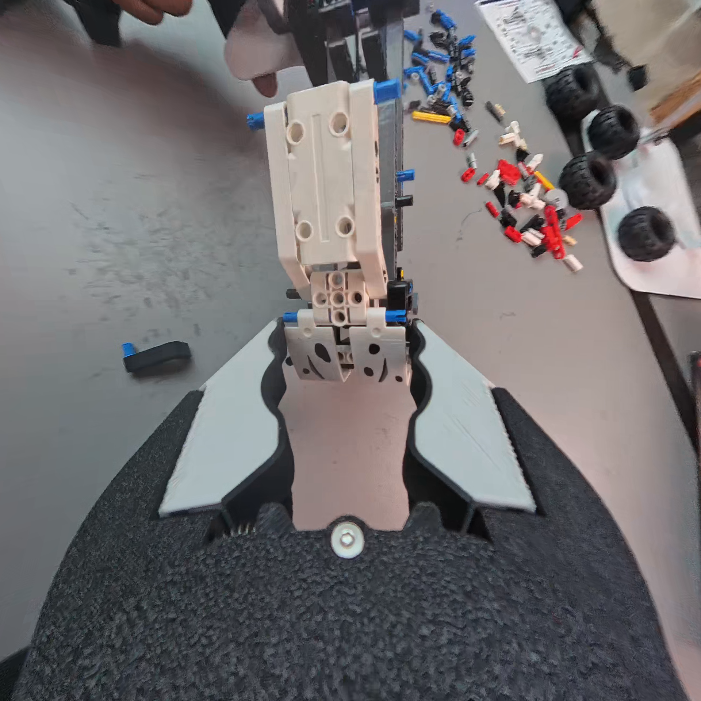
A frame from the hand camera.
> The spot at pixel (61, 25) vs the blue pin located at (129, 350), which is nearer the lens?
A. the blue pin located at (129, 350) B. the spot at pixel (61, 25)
A. the blue pin located at (129, 350)
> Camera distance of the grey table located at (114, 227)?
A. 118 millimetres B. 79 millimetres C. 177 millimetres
C. 177 millimetres
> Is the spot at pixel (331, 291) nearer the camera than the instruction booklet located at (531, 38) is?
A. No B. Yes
B. Yes
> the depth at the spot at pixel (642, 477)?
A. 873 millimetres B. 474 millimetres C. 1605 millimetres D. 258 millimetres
D. 258 millimetres
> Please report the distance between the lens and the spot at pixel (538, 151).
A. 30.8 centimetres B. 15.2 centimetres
A. 30.8 centimetres
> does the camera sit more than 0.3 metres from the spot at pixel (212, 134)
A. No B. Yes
A. No
